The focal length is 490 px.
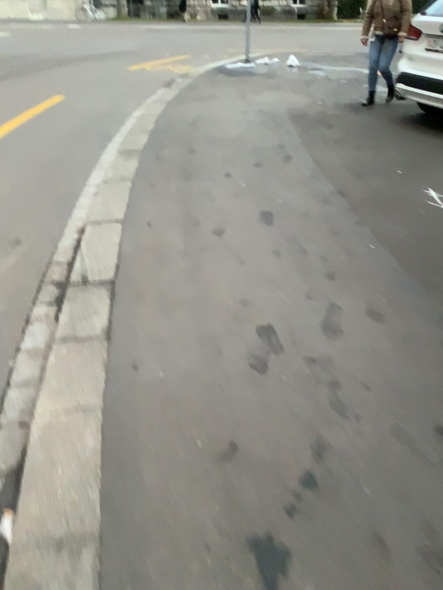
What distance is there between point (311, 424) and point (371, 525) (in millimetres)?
396

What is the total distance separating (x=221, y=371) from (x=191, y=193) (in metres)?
2.11

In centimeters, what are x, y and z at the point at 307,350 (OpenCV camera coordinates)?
(36, 26, 206)

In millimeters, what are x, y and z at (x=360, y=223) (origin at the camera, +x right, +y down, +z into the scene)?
(926, -433, 3236)

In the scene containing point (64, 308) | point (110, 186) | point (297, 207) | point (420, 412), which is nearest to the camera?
point (420, 412)

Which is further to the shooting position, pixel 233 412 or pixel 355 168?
pixel 355 168

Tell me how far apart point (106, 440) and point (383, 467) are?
0.91 m

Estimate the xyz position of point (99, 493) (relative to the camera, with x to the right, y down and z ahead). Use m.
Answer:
(-0.37, 0.62, 1.47)

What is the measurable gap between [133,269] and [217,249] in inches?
20.4

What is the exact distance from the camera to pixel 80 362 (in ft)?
6.78

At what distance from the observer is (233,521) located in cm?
138

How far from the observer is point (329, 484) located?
1482 mm

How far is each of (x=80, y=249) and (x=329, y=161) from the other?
251 cm

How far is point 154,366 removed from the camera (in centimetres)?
200

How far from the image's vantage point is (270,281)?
8.46 ft

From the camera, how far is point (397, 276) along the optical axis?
2.60 metres

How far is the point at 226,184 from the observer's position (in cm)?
393

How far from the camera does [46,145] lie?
500cm

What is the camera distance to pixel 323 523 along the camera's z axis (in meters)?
1.37

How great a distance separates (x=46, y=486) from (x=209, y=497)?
1.67 feet

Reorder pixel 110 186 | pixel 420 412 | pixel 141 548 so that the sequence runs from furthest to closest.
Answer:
pixel 110 186
pixel 420 412
pixel 141 548

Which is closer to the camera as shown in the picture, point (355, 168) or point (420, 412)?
point (420, 412)
